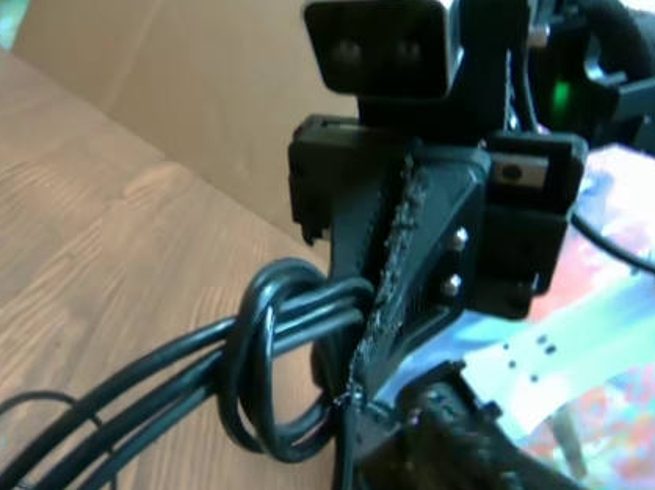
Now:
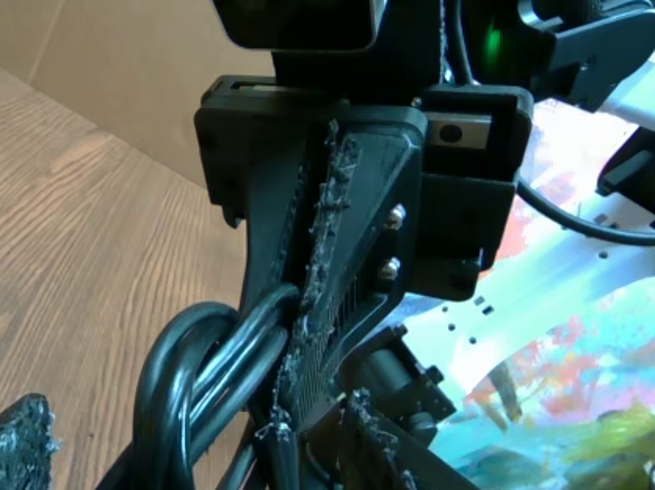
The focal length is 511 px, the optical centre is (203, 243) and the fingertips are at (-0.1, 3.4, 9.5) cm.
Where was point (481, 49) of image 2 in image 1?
[549, 99]
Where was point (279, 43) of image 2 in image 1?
[367, 90]
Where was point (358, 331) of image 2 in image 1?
[421, 335]
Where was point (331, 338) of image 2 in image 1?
[398, 335]
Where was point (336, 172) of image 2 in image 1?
[409, 198]
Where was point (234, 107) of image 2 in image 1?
[324, 141]
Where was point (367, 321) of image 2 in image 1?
[430, 328]
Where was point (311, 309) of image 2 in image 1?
[383, 305]
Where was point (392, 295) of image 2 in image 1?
[453, 308]
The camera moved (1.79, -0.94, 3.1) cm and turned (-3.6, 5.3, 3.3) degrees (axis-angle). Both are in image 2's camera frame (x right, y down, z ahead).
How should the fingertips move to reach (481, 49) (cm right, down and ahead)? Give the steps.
Same point in image 1: (549, 99)
Lens distortion: small
With the camera's turn undone = (549, 99) rotated by (3.6, -5.3, -3.3) degrees = (481, 55)
Disparity in y = 55 - 49 = 6 px, too small to triangulate
Depth by eye ~ 22.3 cm
Right of the camera ~ 12.3 cm
Down from the camera ~ -8.6 cm
From the fingertips = (right, down, depth) - fingertips = (12.3, -8.6, 22.3) - (-0.1, 3.4, 9.5) = (12.4, -12.0, 12.8) cm
Between the fingers? no
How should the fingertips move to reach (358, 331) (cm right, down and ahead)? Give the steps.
Same point in image 1: (421, 335)
Lens distortion: small
With the camera's turn undone = (421, 335) rotated by (3.6, -5.3, -3.3) degrees = (369, 289)
Disparity in y = 289 - 331 = -42 px
Pixels from centre = 289 - 243 = 46 px
Depth = (focal length * move down - pixels from centre * move ahead) / disparity = (511 * (-0.94) - 46 * 3.1) / (-42) = (-480.34 - 142.6) / (-42) = -622.94 / (-42) = 14.8 cm
Right of the camera = (x - centre x) * depth / focal length = (358 - 203) * 14.8 / 511 = 4.5 cm
Down from the camera = (y - centre y) * depth / focal length = (331 - 243) * 14.8 / 511 = 2.5 cm
From the fingertips = (right, down, depth) - fingertips = (4.5, 2.5, 14.8) - (-0.1, 3.4, 9.5) = (4.6, -0.9, 5.3) cm
Between the fingers? no
